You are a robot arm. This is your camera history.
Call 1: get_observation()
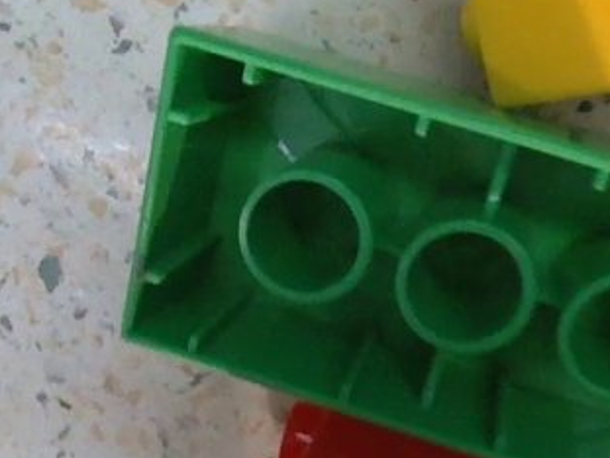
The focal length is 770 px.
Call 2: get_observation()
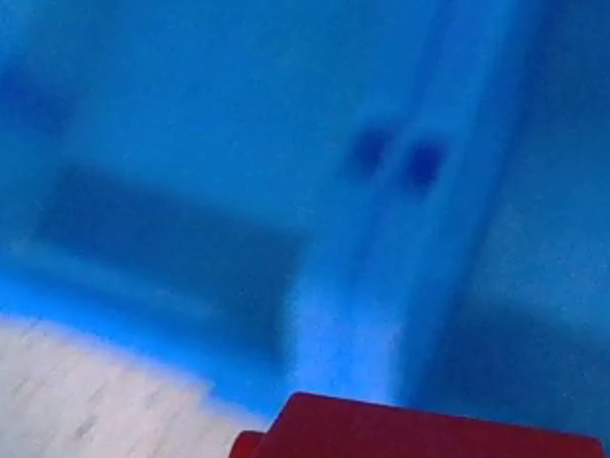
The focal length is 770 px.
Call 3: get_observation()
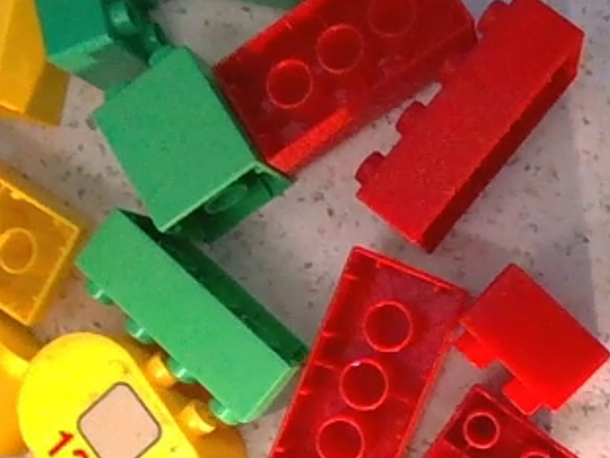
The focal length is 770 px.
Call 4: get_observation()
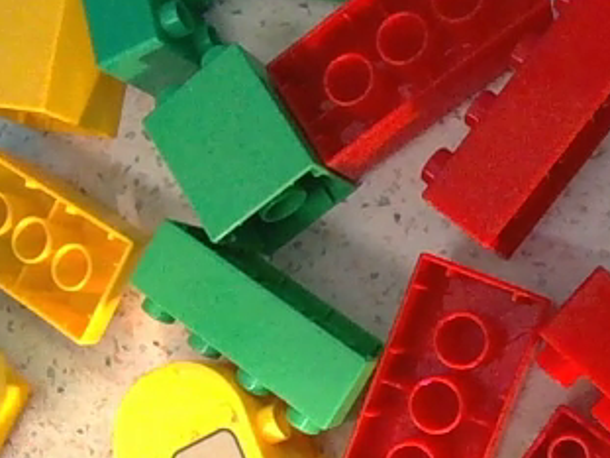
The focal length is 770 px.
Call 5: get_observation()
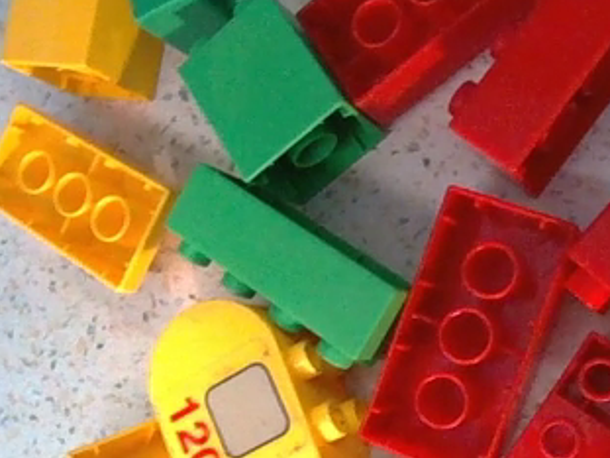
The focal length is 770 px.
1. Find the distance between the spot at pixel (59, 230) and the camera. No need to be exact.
About 233 mm
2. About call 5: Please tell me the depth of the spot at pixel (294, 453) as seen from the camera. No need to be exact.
About 176 mm
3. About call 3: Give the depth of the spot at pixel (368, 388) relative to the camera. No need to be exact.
About 194 mm
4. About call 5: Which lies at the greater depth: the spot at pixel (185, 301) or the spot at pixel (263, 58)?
The spot at pixel (185, 301)
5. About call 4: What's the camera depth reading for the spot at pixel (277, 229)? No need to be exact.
About 212 mm
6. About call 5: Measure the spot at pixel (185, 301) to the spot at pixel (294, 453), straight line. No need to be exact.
About 72 mm
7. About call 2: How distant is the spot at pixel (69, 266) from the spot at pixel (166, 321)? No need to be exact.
About 75 mm
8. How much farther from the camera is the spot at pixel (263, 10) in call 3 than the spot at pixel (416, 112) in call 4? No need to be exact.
48 mm
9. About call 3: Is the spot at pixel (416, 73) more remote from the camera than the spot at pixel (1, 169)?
No
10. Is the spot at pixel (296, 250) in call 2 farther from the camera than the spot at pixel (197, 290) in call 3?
Yes
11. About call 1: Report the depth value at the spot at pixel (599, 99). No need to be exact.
About 84 mm
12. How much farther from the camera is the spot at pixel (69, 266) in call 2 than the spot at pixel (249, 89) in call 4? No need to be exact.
89 mm
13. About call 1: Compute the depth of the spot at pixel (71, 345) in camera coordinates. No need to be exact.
About 109 mm
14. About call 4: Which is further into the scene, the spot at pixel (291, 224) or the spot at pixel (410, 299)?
The spot at pixel (291, 224)
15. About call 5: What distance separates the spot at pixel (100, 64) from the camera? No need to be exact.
About 225 mm
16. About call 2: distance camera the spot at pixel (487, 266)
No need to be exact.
About 243 mm
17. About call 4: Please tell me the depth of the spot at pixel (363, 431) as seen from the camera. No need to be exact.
About 178 mm
